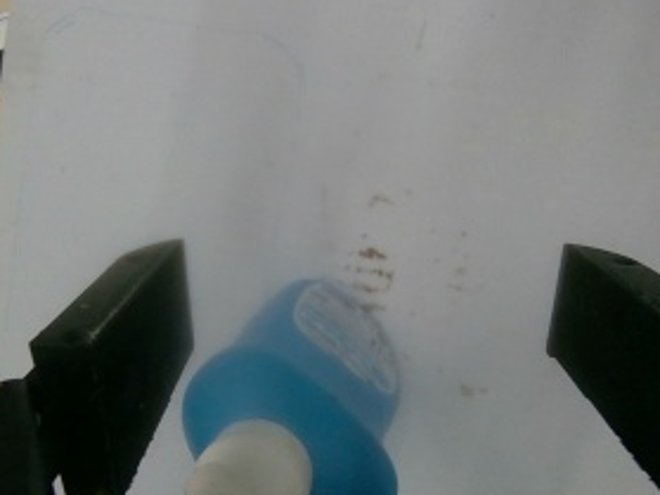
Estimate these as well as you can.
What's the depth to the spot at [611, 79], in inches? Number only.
11.6
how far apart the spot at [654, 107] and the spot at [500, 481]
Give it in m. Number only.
0.240
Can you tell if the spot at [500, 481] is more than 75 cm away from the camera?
no
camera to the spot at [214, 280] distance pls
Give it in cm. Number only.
33.3
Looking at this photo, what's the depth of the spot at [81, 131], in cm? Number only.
33.5
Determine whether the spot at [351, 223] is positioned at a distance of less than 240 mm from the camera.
no
